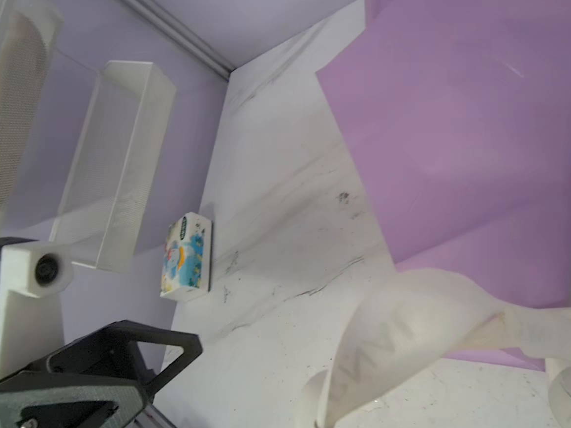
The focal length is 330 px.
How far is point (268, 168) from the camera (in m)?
0.581
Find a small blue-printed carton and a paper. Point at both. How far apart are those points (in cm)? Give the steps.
Small blue-printed carton: pixel (184, 280), depth ≈ 58.6 cm
Paper: pixel (460, 89), depth ≈ 30.5 cm
Difference in the image plane ≈ 40.8 cm
Depth difference = 58.6 − 30.5 = 28.1 cm
Total distance = √(difference in the image plane² + depth difference²) = √(40.8² + 28.1²) = 49.5 cm
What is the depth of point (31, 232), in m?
0.552
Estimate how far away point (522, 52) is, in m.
0.284
